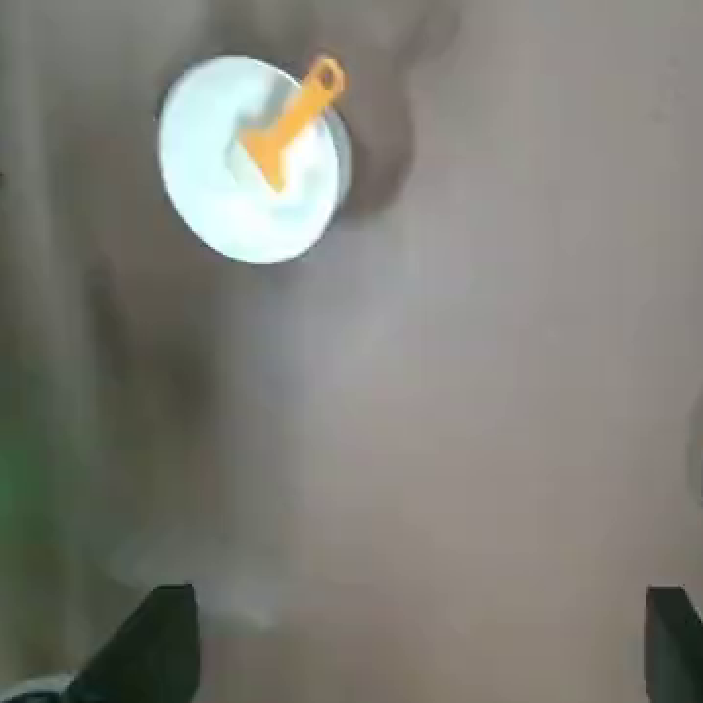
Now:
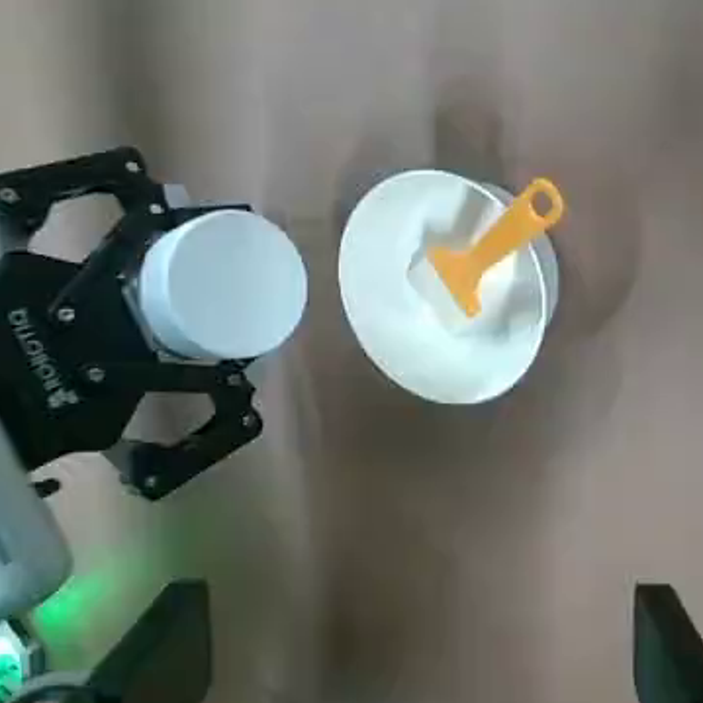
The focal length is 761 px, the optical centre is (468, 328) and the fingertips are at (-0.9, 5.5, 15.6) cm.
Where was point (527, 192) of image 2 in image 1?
[315, 70]
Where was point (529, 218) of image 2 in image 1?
[318, 92]
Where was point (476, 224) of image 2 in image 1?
[280, 107]
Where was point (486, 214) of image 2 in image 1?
[287, 97]
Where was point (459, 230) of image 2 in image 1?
[266, 115]
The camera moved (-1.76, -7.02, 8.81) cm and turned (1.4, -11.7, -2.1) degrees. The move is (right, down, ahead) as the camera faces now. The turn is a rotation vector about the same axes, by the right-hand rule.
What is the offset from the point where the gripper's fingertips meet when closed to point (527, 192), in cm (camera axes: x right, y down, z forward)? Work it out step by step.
Same point in image 1: (315, 70)
Lens distortion: small
Corrected for the turn = (315, 70) rotated by (-1.4, 11.7, 2.1) degrees = (482, 93)
Shift in y = 93 - 192 = -99 px
Pixels from centre = 93 - 328 = -235 px
Depth = (focal length × move down - pixels from centre × move ahead) / shift = (761 × (-7.02) - (-235) × 8.81) / (-99) = (-5342.22 - (-2070.35)) / (-99) = -3271.87 / (-99) = 33.0 cm
Right of the camera = (x - centre x) × depth / focal length = (527 - 468) × 33.0 / 761 = 2.6 cm
Down from the camera = (y - centre y) × depth / focal length = (192 - 328) × 33.0 / 761 = -5.9 cm
From the fingertips = (right, down, depth) - fingertips = (2.6, -5.9, 33.0) - (-0.9, 5.5, 15.6) = (3.5, -11.4, 17.4) cm
Between the fingers? no
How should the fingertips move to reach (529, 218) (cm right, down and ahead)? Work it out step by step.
Same point in image 1: (318, 92)
Lens distortion: small
Corrected for the turn = (318, 92) rotated by (-1.4, 11.7, 2.1) degrees = (484, 114)
Shift in y = 114 - 218 = -104 px
Pixels from centre = 114 - 328 = -214 px
Depth = (focal length × move down - pixels from centre × move ahead) / shift = (761 × (-7.02) - (-214) × 8.81) / (-104) = (-5342.22 - (-1885.34)) / (-104) = -3456.88 / (-104) = 33.2 cm
Right of the camera = (x - centre x) × depth / focal length = (529 - 468) × 33.2 / 761 = 2.7 cm
Down from the camera = (y - centre y) × depth / focal length = (218 - 328) × 33.2 / 761 = -4.8 cm
From the fingertips = (right, down, depth) - fingertips = (2.7, -4.8, 33.2) - (-0.9, 5.5, 15.6) = (3.6, -10.3, 17.6) cm
Between the fingers? no
